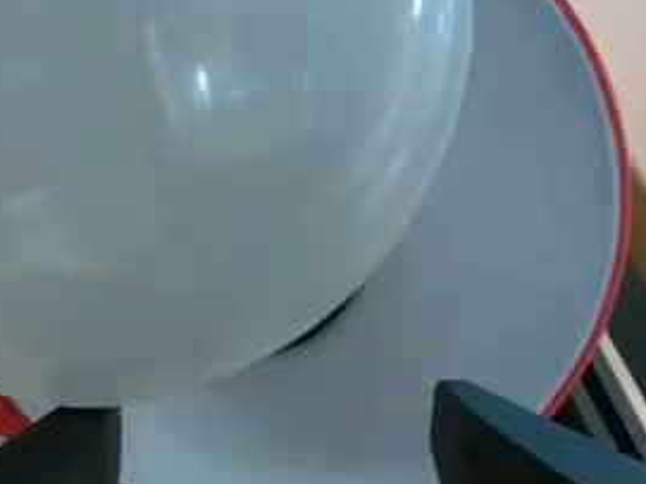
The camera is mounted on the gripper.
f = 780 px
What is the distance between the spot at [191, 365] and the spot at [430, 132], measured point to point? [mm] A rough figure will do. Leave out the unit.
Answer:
40
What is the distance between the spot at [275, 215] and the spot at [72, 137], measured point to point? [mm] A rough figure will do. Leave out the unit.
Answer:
25
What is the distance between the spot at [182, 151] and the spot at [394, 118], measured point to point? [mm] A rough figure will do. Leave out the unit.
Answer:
24
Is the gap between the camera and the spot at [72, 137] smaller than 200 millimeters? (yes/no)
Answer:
Yes.
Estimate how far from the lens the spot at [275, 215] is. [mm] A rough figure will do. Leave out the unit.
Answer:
89
